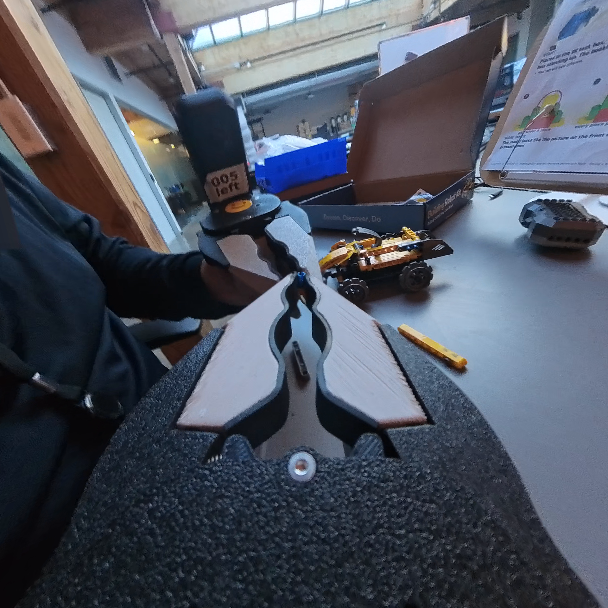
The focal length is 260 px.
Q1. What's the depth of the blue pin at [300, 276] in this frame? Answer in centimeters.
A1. The camera is 13.4 centimeters from the blue pin at [300, 276].

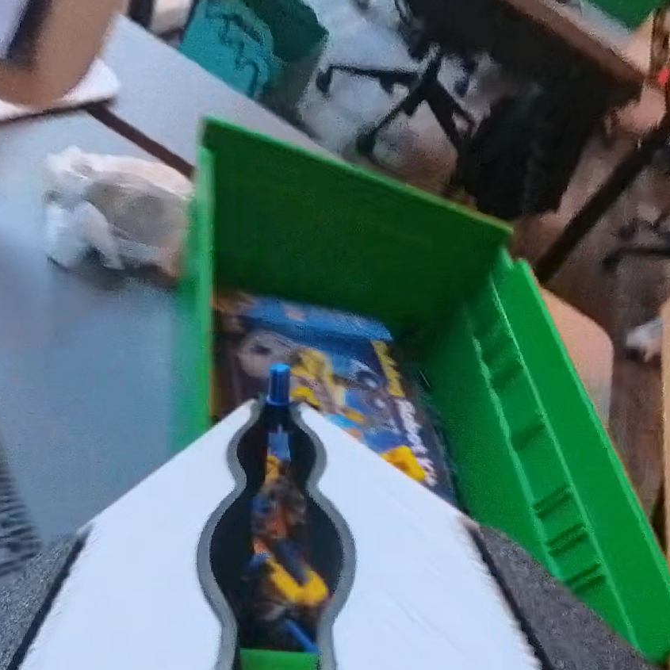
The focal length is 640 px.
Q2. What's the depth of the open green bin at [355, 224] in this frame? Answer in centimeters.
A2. The camera is 42.8 centimeters from the open green bin at [355, 224].

